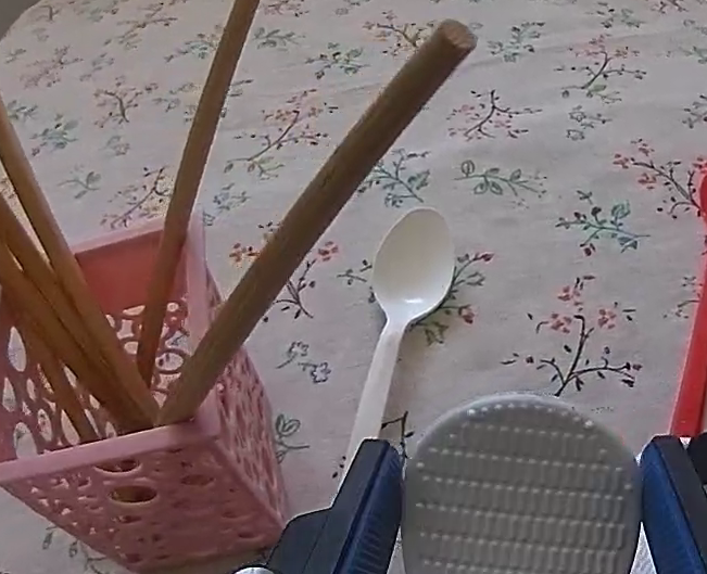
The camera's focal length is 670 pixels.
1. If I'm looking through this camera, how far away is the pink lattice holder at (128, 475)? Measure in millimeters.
173
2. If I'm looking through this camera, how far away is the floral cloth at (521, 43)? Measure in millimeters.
417
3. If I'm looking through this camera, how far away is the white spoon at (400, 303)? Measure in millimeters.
289
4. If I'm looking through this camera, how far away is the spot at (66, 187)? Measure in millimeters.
388
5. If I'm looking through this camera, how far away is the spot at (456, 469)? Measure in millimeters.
121
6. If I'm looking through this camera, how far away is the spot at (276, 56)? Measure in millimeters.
443
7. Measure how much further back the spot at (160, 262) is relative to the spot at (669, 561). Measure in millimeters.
111
